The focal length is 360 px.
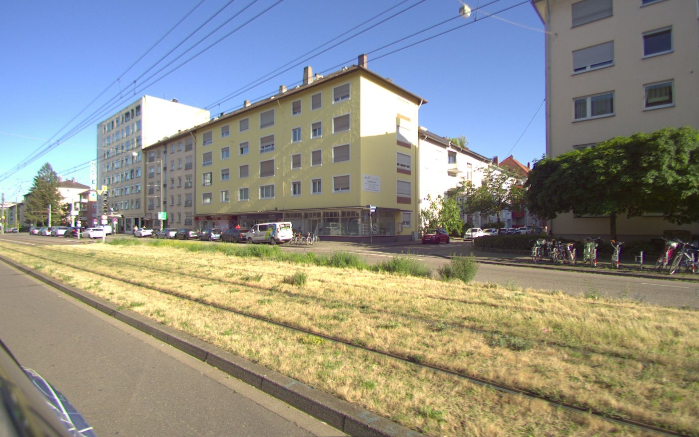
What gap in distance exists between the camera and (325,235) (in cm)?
3569

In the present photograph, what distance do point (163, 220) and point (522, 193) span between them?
49673 millimetres

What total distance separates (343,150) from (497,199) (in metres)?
16.0

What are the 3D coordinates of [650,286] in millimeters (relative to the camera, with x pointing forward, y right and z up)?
(10108, 8510, -1871)

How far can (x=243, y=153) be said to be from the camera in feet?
149

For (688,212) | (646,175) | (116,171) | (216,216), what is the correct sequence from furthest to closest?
(116,171) > (216,216) > (688,212) > (646,175)

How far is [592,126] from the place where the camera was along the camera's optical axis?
69.5 feet

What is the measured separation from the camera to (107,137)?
79076mm

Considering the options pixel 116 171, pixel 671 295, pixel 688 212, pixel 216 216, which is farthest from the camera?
pixel 116 171

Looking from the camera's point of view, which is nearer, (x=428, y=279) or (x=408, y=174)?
(x=428, y=279)

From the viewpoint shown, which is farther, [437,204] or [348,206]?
[437,204]

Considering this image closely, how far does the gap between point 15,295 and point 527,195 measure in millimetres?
21578

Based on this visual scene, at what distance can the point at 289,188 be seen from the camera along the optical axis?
3906cm

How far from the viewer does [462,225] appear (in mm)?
48808

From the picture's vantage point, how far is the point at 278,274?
1046cm

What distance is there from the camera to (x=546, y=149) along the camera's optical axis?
22723 mm

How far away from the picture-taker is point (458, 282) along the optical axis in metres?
9.00

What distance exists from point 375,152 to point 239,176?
65.0 feet

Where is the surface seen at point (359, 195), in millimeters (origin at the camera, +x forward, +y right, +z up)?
(32656, 1338, 1892)

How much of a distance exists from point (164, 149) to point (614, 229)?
62.4 meters

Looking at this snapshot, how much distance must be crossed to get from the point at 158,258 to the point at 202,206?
37650 mm

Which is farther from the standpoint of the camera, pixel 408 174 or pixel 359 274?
pixel 408 174

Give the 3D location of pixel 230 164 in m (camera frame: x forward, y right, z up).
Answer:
(47.05, -14.76, 6.65)
